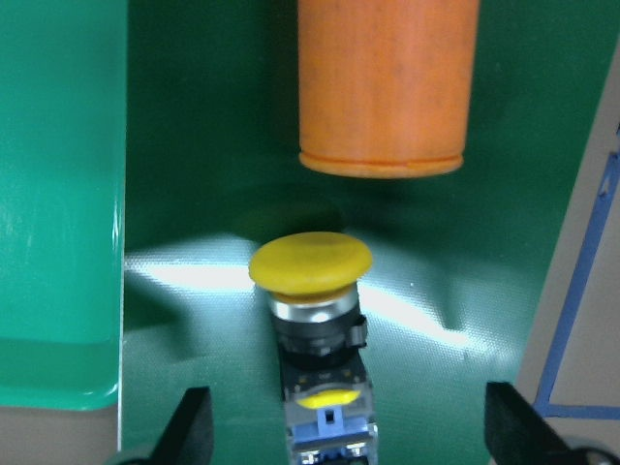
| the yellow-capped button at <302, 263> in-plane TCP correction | Left: 1.4 cm, up: 5.2 cm |
